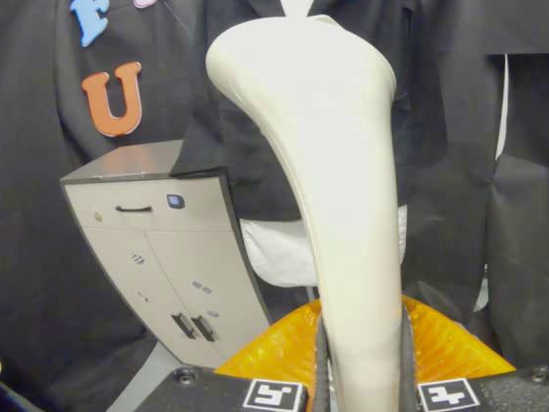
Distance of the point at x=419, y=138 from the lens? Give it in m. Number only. 0.56
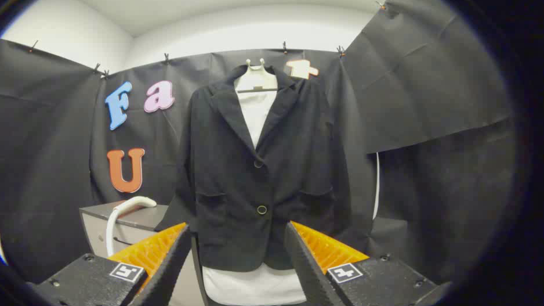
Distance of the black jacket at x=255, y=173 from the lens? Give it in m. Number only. 0.44
